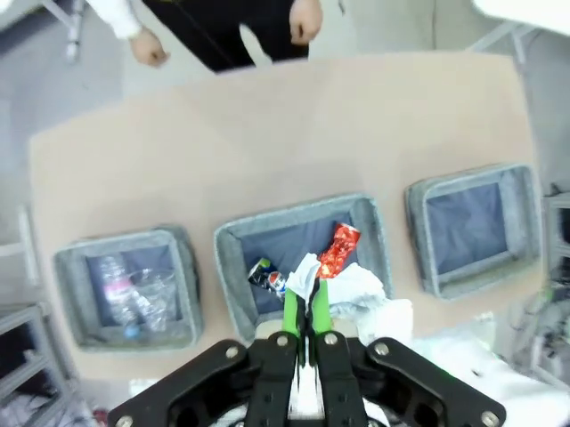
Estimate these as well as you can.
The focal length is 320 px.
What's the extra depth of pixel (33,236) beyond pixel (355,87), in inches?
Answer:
33.8 in
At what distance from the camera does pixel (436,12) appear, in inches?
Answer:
56.5 in
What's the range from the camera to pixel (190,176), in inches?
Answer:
23.5 in
